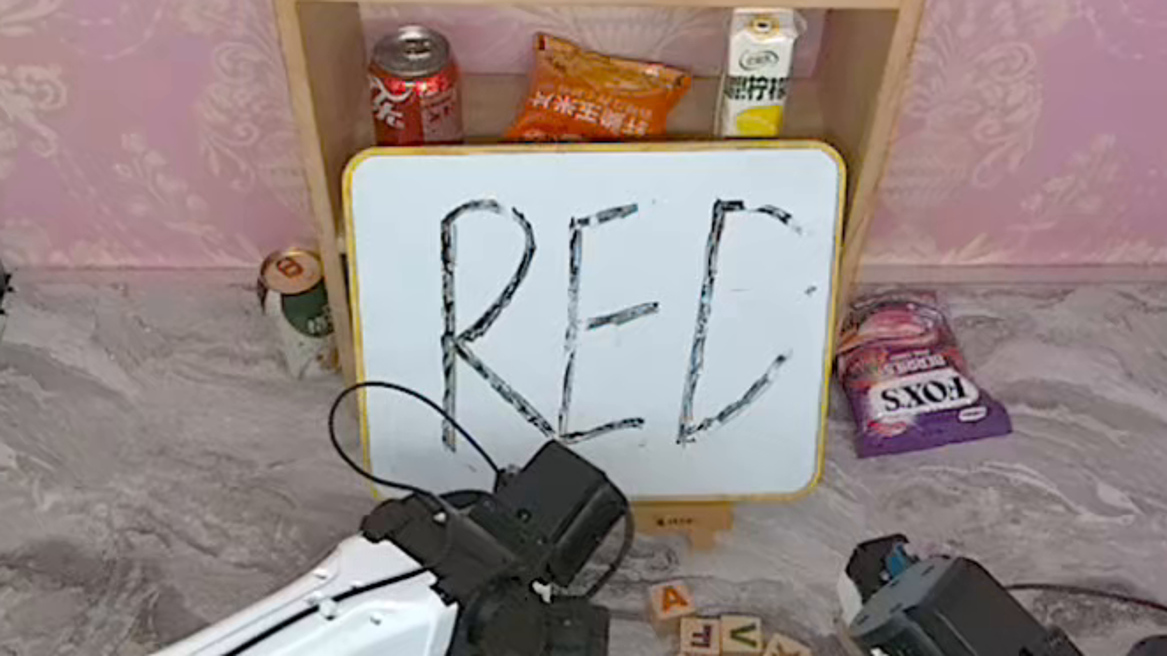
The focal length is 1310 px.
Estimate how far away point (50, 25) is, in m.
1.056
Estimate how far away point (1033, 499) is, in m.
1.075
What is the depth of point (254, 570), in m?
1.036
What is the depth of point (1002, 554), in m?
1.040
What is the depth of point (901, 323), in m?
1.151
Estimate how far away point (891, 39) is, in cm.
81.6
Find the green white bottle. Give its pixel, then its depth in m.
(295, 288), 1.074 m
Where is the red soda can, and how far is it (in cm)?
(413, 73), 91.2 cm
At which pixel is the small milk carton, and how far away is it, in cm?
(762, 46), 89.6 cm
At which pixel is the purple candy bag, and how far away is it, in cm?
(910, 381), 110.8 cm
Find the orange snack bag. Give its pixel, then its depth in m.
(570, 92), 0.995 m
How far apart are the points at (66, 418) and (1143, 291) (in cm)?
98.5
